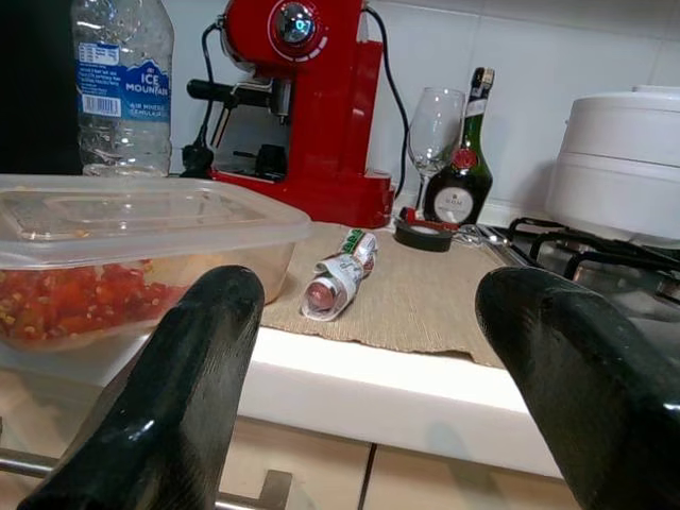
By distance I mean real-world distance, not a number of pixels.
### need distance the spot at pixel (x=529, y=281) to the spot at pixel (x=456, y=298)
27.3 cm

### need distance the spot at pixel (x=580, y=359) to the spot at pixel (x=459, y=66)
72.2 cm

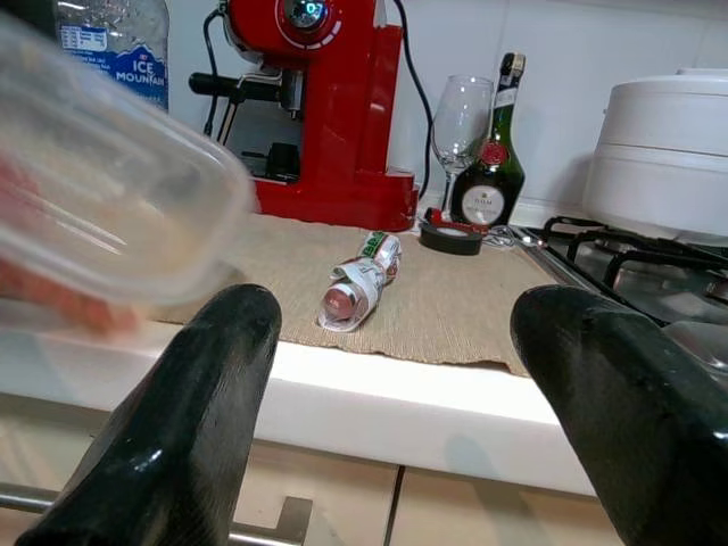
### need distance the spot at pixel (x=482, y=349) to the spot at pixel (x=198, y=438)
22.3 cm

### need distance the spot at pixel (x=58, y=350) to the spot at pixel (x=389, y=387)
15.8 cm

